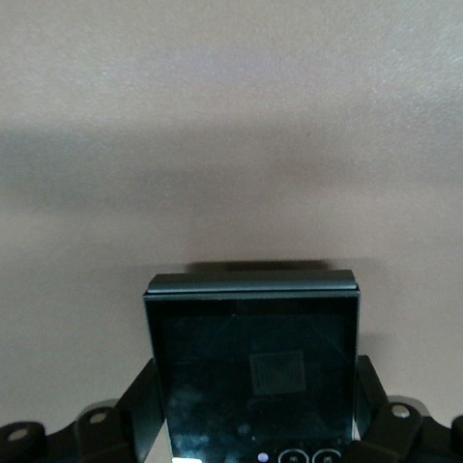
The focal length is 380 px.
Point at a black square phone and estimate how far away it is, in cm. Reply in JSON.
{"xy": [253, 361], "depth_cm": 13.4}
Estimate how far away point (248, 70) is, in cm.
12.7
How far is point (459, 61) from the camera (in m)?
0.12
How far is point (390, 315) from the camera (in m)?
0.15
